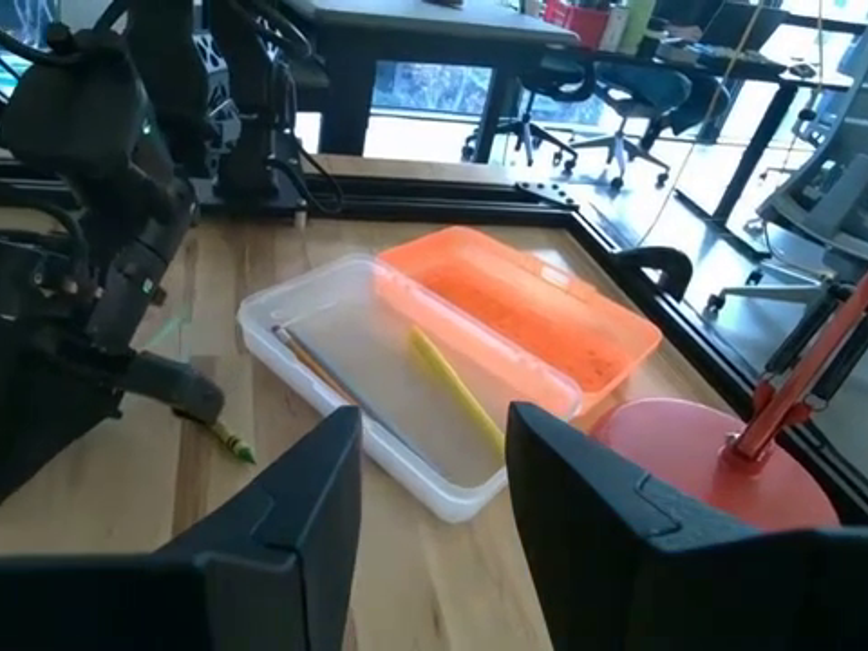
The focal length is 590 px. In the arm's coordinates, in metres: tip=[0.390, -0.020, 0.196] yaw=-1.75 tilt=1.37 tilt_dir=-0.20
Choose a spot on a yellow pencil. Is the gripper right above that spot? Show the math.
Yellow pencil: pixel (458, 389)
Where the gripper would land: below the image
Error right in the image ≈ 0.064 m
Error up in the image ≈ 0.243 m
Image right, in the arm's axes = (cos(yaw), sin(yaw)) = (cos(-1.75), sin(-1.75)) = (-0.178, -0.984)
Image up, in the arm's axes = (-sin(yaw), cos(yaw)) = (0.984, -0.178)
Move = error right × image right + error up × image up = 0.064 × (-0.178, -0.984) + 0.243 × (0.984, -0.178) = (0.228, -0.106) m
Target = tip + move = (0.390, -0.020) + (0.228, -0.106) = (0.618, -0.126) m
Distance to move = √(0.228² + (-0.106)²) = 0.251 m
Lined up (within 0.02 m)? 0.251 ≥ 0.02, so no
